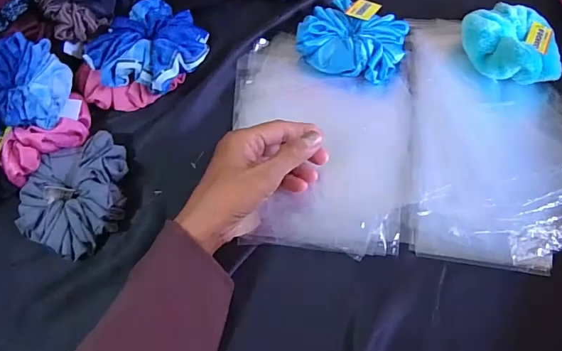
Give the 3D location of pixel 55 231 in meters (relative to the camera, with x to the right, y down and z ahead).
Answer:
(-0.218, 0.052, 0.381)

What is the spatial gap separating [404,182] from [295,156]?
12.5cm

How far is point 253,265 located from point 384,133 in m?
0.192

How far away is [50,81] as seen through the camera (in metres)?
0.413

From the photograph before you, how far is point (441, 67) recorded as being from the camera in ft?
1.599

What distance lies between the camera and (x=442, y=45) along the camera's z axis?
1.655 ft

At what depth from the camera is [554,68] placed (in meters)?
0.469

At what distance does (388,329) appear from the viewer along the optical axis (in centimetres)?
36.6

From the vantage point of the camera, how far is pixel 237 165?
346mm

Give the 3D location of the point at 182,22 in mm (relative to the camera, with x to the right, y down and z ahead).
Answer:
(-113, -179, 478)

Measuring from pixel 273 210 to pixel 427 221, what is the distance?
147 millimetres

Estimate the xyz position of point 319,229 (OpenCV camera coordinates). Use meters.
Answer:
(0.035, 0.050, 0.403)

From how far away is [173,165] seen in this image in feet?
1.467

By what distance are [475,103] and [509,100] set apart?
5.3 cm

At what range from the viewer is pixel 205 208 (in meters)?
0.331

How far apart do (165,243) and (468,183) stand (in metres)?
0.293

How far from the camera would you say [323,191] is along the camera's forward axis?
417mm
